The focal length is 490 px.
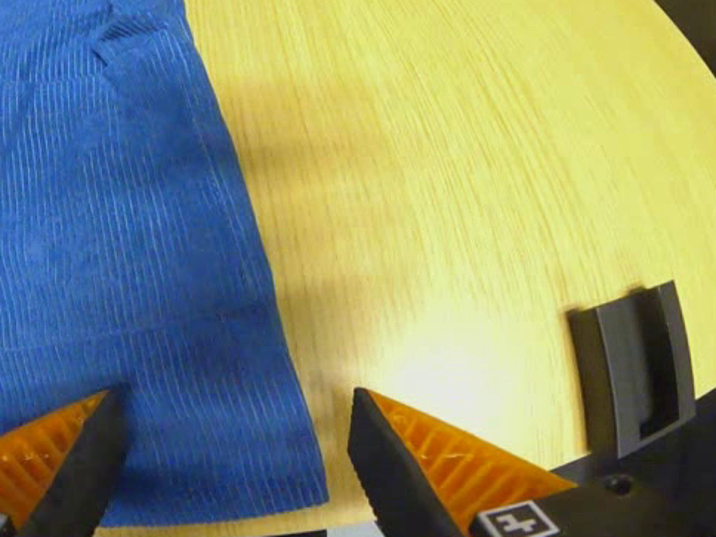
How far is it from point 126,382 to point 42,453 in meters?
0.052

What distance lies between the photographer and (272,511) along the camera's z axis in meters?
0.144

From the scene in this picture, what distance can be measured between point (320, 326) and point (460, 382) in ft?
0.198

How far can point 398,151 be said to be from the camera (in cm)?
19.8

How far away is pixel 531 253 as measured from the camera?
0.196 metres

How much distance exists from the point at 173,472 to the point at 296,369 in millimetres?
60

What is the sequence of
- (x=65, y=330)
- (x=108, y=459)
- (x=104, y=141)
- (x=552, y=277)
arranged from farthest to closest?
(x=552, y=277)
(x=104, y=141)
(x=65, y=330)
(x=108, y=459)

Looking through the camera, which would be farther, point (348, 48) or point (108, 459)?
point (348, 48)

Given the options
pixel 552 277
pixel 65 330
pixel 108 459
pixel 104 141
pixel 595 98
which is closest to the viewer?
pixel 108 459

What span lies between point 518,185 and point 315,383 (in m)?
0.129

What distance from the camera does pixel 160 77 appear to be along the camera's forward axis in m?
0.176

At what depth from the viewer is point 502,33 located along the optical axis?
0.769ft

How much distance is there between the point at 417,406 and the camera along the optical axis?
0.171 metres

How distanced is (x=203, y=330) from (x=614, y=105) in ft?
0.838

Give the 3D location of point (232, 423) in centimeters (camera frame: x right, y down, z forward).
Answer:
(-3.9, 6.1, 15.0)

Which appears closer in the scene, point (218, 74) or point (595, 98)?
point (218, 74)

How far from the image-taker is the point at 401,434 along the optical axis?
0.422 ft

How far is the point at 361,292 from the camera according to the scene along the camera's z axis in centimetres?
17.8

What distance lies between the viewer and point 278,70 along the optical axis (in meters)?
0.202

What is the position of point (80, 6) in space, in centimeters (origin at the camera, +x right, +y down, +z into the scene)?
(-14.2, -16.4, 18.8)

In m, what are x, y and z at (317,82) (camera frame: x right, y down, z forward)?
(-0.015, -0.096, 0.203)

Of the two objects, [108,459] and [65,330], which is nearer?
[108,459]

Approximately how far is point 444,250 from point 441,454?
0.095 meters
